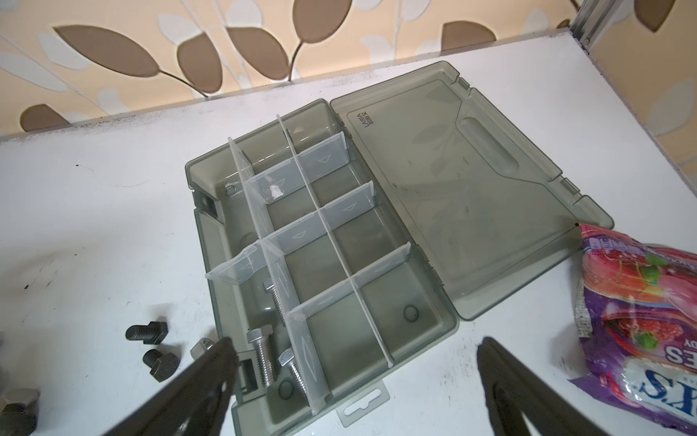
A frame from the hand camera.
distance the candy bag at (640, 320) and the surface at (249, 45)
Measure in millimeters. 565mm
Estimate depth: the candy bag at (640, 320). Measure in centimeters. 20.1cm
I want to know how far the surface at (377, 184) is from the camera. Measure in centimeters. 26.6cm
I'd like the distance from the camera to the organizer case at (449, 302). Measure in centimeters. 21.5cm
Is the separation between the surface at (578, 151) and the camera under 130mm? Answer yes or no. no
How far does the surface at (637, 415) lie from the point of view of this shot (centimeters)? 20.4cm
